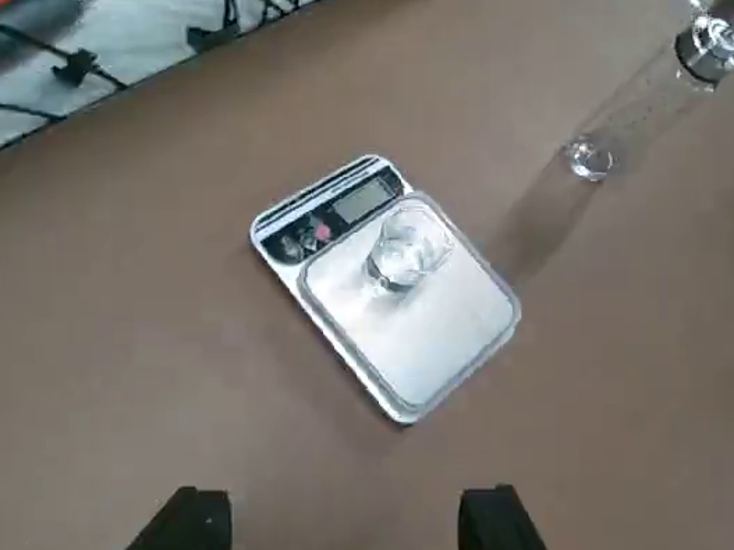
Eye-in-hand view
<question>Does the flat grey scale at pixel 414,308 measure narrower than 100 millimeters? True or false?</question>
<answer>false</answer>
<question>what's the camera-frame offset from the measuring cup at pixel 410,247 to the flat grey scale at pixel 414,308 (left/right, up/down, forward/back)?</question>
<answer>3 millimeters to the right; 51 millimeters down; 12 millimeters back</answer>
